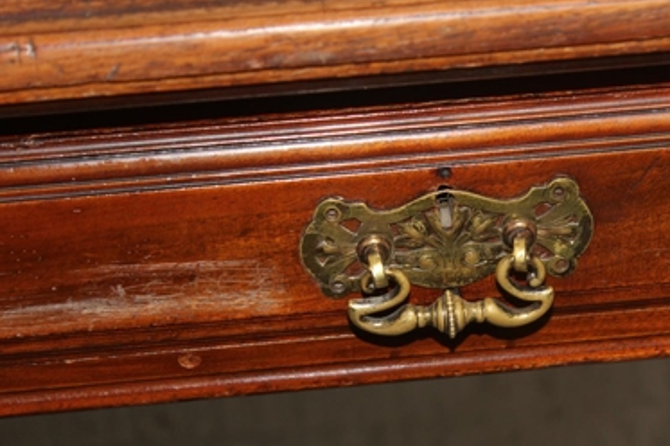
### wondering how long the brass hardware @ (448, 256) is
A) 3.3 inches
B) 5.0 inches
A

### How far is the brass hardware @ (448, 256) from me, looking through this camera?
A) 20.3 inches
B) 11.4 inches
A

